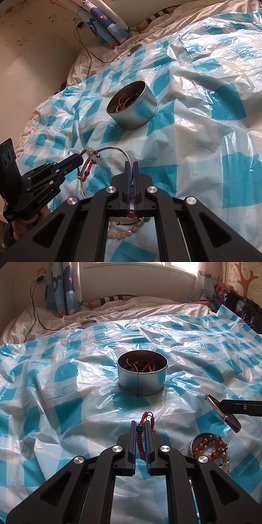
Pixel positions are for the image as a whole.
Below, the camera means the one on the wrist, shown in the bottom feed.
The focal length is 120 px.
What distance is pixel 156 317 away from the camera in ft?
1.733

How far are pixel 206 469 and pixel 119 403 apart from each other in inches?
6.62

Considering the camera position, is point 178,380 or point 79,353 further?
point 79,353

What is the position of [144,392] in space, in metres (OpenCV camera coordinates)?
(0.025, -0.001, 0.223)

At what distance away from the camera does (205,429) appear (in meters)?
0.167

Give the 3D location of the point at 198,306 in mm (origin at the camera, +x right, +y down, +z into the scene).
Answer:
(504, -666, 681)

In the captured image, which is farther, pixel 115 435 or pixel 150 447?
pixel 115 435

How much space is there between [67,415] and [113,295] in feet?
3.357

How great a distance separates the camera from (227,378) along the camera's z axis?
0.251m

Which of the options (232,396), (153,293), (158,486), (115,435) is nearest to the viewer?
(158,486)

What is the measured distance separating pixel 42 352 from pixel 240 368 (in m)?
0.709

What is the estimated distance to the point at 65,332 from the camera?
0.485m

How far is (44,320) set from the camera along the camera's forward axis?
0.527 m

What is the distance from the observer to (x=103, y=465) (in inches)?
2.52

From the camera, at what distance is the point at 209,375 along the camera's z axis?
0.252 meters

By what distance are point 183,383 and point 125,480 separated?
20.2cm

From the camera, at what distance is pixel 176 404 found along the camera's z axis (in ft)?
0.643
